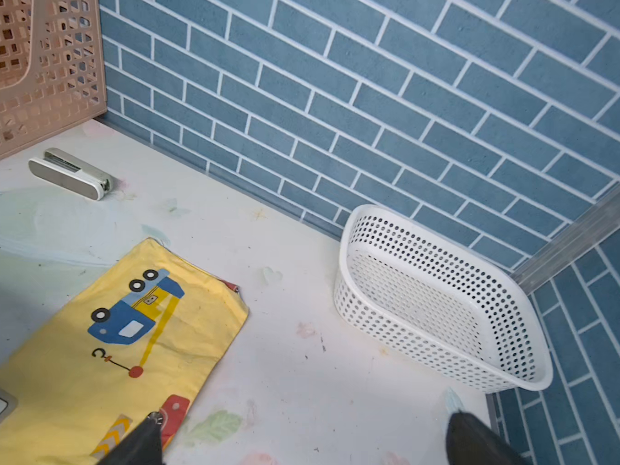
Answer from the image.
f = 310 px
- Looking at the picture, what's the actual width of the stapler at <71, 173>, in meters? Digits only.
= 0.049
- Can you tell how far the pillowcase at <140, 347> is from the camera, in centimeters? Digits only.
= 36.2
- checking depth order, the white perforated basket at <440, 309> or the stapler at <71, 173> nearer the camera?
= stapler
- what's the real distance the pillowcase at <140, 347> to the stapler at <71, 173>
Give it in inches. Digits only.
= 11.1
